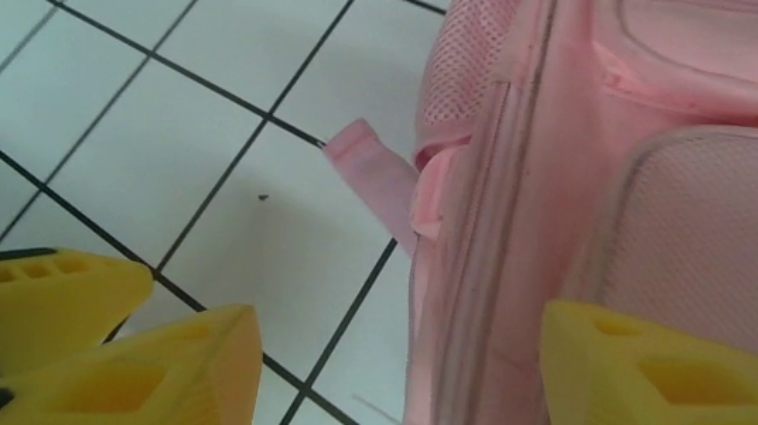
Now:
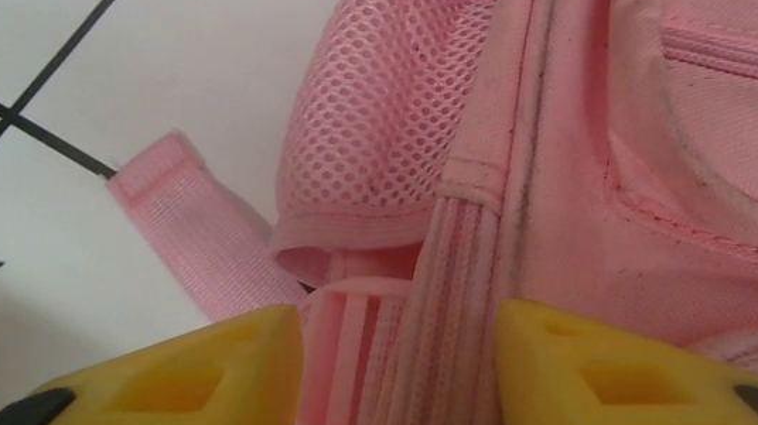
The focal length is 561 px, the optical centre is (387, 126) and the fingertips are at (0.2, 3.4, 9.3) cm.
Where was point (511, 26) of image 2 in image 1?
out of view
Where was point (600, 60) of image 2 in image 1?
[589, 6]
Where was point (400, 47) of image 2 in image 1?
[477, 34]
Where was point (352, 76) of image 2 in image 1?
[448, 52]
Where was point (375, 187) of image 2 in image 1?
[462, 109]
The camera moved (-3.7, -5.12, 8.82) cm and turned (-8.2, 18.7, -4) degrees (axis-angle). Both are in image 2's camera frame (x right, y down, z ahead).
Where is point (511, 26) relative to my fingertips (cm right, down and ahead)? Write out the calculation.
Same point in image 1: out of view, so can't triangulate
Depth by eye ~ 11.3 cm
Right of the camera = (x - centre x) * depth / focal length = (511 - 387) * 11.3 / 561 = 2.5 cm
Down from the camera = (y - centre y) * depth / focal length = (26 - 126) * 11.3 / 561 = -2.0 cm
From the fingertips = (right, down, depth) - fingertips = (2.5, -2.0, 11.3) - (0.2, 3.4, 9.3) = (2.3, -5.4, 2.0) cm
Between the fingers? no
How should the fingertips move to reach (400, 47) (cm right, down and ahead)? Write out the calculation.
Same point in image 1: (477, 34)
Lens distortion: small
Without the rotation = (477, 34) rotated by (8.2, -18.7, 4) degrees = (301, -51)
Disparity in x = 301 - 400 = -99 px
Pixels from centre = 301 - 387 = -86 px
Depth = (focal length * move right - pixels from centre * move ahead) / disparity = (561 * (-3.7) - (-86) * 8.82) / (-99) = (-2075.7 - (-758.52)) / (-99) = -1317.18 / (-99) = 13.3 cm
Right of the camera = (x - centre x) * depth / focal length = (400 - 387) * 13.3 / 561 = 0.3 cm
Down from the camera = (y - centre y) * depth / focal length = (47 - 126) * 13.3 / 561 = -1.9 cm
From the fingertips = (right, down, depth) - fingertips = (0.3, -1.9, 13.3) - (0.2, 3.4, 9.3) = (0.1, -5.3, 4.0) cm
Between the fingers? no
